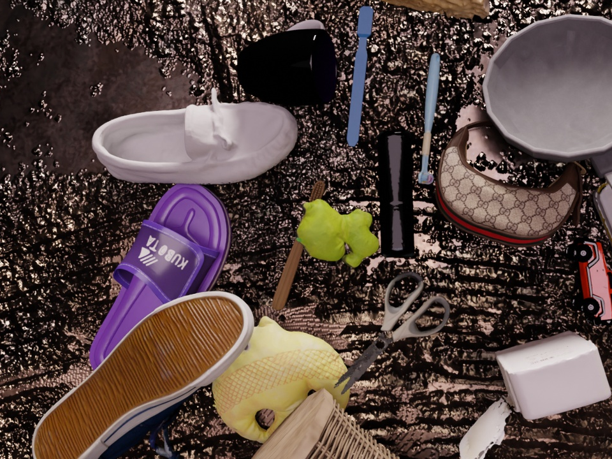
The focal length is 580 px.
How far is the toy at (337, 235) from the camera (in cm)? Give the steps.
Edge pixels: (299, 224), (379, 244)
Actual size across the view ≈ 9.8 cm
Size in the image = √((379 - 299)² + (244 - 224)²) = 82 px
Distance = focal length · actual size / size in the image = 580 · 9.8 / 82 = 69.3 cm
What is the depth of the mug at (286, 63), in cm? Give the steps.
Edge pixels: (237, 63), (336, 63)
Actual size across the view ≈ 11.7 cm
Size in the image = 336 - 237 = 99 px
Distance = focal length · actual size / size in the image = 580 · 11.7 / 99 = 68.5 cm
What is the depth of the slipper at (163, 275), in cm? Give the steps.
Edge pixels: (199, 185), (92, 368)
Actual size across the view ≈ 25.3 cm
Size in the image = √((199 - 92)² + (368 - 185)²) = 212 px
Distance = focal length · actual size / size in the image = 580 · 25.3 / 212 = 69.2 cm
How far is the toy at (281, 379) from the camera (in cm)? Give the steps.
Edge pixels: (321, 338), (246, 438)
Actual size across the view ≈ 14.8 cm
Size in the image = √((321 - 246)² + (438 - 338)²) = 125 px
Distance = focal length · actual size / size in the image = 580 · 14.8 / 125 = 68.7 cm
